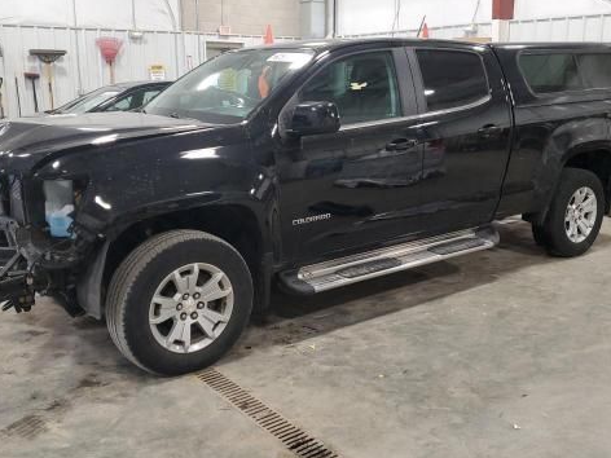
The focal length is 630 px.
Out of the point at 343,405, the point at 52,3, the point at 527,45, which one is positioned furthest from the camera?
the point at 52,3

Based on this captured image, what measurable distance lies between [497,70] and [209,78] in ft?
6.80

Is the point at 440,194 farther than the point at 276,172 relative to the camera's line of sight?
Yes

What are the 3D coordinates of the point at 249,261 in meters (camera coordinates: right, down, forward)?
(-0.32, 0.19, 3.66)

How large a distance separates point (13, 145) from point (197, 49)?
1180 centimetres

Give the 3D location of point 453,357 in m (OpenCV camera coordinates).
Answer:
(0.84, 0.73, 3.59)

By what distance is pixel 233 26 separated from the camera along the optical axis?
1490 centimetres

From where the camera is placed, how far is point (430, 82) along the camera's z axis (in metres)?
4.18

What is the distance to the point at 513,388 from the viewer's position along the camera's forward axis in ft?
10.6

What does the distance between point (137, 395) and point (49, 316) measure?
1380 millimetres

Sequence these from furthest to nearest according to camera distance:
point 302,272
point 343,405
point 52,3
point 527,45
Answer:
point 52,3
point 527,45
point 302,272
point 343,405

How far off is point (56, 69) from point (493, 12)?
27.9ft

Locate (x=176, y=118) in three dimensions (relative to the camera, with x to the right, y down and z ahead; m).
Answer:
(-0.77, -0.66, 3.77)

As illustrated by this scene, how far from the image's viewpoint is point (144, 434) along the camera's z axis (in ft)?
9.36

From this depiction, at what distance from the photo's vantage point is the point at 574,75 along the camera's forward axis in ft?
16.9

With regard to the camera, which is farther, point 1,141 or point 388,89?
point 388,89

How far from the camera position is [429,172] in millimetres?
4151

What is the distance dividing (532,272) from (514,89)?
4.79 feet

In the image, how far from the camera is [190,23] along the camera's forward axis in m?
14.3

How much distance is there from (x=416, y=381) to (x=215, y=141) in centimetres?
163

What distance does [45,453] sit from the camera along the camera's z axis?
271 cm

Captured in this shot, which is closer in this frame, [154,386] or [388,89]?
[154,386]

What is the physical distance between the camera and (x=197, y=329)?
348 cm
